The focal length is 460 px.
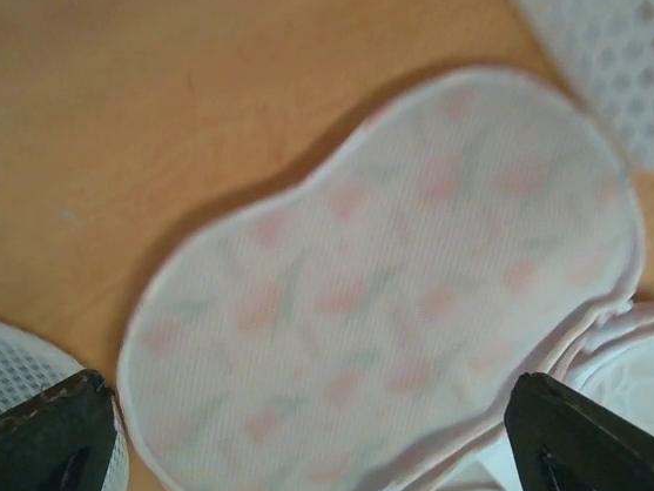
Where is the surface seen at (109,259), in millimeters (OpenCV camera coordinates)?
(-112, 7, 232)

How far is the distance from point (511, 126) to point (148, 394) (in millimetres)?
252

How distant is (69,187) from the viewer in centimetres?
22.2

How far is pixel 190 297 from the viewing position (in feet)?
0.798

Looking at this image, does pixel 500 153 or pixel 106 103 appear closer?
pixel 106 103

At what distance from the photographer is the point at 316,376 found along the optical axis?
265mm

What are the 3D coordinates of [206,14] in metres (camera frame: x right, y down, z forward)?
(-0.060, -0.115, 0.223)

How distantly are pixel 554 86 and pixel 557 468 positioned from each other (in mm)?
244

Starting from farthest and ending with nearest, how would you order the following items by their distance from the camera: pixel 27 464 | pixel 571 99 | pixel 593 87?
pixel 571 99, pixel 593 87, pixel 27 464

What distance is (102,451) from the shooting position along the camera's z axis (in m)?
0.089

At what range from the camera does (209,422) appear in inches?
10.09

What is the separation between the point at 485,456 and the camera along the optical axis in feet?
0.928

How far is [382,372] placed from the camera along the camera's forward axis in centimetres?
27.3

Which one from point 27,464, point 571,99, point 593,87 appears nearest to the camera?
point 27,464

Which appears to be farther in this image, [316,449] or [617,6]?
[316,449]

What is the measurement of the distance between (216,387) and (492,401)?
0.169 meters

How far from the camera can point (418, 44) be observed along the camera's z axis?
24.7cm

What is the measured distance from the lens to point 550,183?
276 mm

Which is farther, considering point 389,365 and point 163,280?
point 389,365

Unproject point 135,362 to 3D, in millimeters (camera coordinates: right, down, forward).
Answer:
(-102, 62, 242)

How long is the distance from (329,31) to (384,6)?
0.033 metres

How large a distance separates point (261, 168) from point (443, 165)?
0.336ft

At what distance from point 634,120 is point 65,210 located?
292 millimetres
